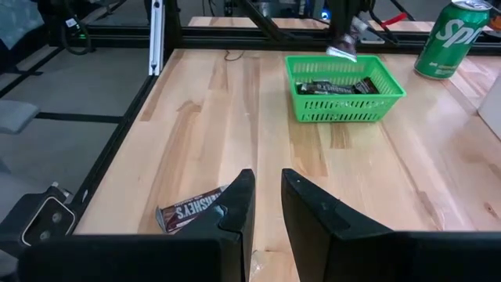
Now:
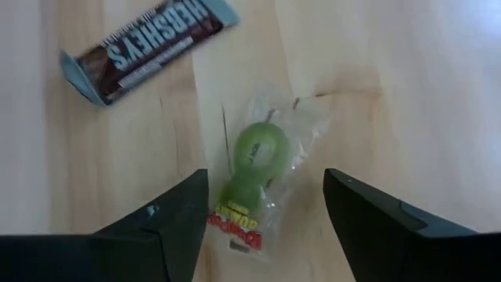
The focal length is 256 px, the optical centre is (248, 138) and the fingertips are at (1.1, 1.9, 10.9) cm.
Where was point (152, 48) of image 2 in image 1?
[196, 212]
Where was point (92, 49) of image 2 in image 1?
[169, 206]
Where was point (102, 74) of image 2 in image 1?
[171, 219]
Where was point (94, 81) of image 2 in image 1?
[166, 221]
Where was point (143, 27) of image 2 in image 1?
[194, 202]
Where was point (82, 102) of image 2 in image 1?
[158, 229]
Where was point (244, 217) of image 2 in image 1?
out of view
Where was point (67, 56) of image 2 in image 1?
[158, 207]
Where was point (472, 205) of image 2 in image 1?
out of view
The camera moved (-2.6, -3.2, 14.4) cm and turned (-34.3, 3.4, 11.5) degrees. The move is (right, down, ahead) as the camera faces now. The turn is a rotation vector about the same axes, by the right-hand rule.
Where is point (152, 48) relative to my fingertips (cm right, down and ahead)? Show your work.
Match in image 1: (196, 212)
Lens distortion: small
Corrected for the turn = (196, 212) rotated by (34.3, -3.4, -11.5) degrees = (180, 66)
Parallax in x = 180 - 152 = 28 px
Pixels from centre = 180 - 248 = -68 px
Depth = (focal length * move right - pixels from centre * move ahead) / parallax = (256 * (-2.6) - (-68) * 14.4) / 28 = (-665.6 - (-979.2)) / 28 = 313.6 / 28 = 11.2 cm
Right of the camera = (x - centre x) * depth / focal length = (152 - 248) * 11.2 / 256 = -4.2 cm
Down from the camera = (y - centre y) * depth / focal length = (48 - 138) * 11.2 / 256 = -3.9 cm
Offset = (right, down, depth) - fingertips = (-4.2, -3.9, 11.2) - (1.1, 1.9, 10.9) = (-5.3, -5.8, 0.3) cm
Would closing now pinch that exact spot? no
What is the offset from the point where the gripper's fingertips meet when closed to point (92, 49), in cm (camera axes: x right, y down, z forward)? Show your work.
Match in image 1: (169, 206)
Lens distortion: small
Corrected for the turn = (169, 206) rotated by (34.3, -3.4, -11.5) degrees = (151, 66)
Parallax in x = 151 - 92 = 59 px
Pixels from centre = 151 - 248 = -97 px
Depth = (focal length * move right - pixels from centre * move ahead) / parallax = (256 * (-2.6) - (-97) * 14.4) / 59 = (-665.6 - (-1396.8)) / 59 = 731.2 / 59 = 12.4 cm
Right of the camera = (x - centre x) * depth / focal length = (92 - 248) * 12.4 / 256 = -7.6 cm
Down from the camera = (y - centre y) * depth / focal length = (49 - 138) * 12.4 / 256 = -4.3 cm
Offset = (right, down, depth) - fingertips = (-7.6, -4.3, 12.4) - (1.1, 1.9, 10.9) = (-8.7, -6.2, 1.5) cm
Would closing now pinch that exact spot? no
